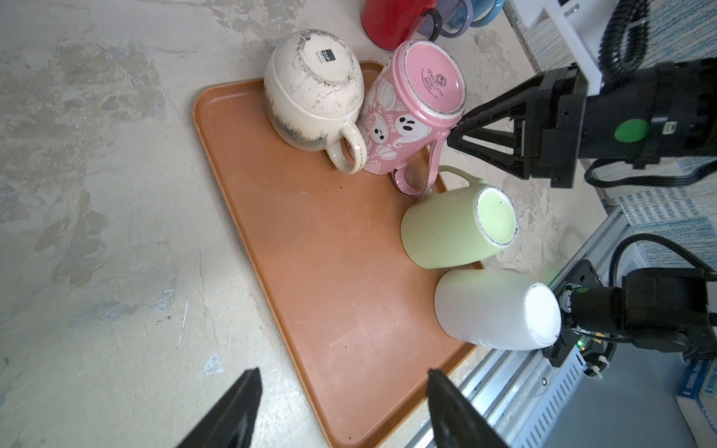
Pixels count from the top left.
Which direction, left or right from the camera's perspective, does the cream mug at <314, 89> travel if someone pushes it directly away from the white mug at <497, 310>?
left
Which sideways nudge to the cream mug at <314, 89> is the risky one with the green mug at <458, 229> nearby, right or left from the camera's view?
right
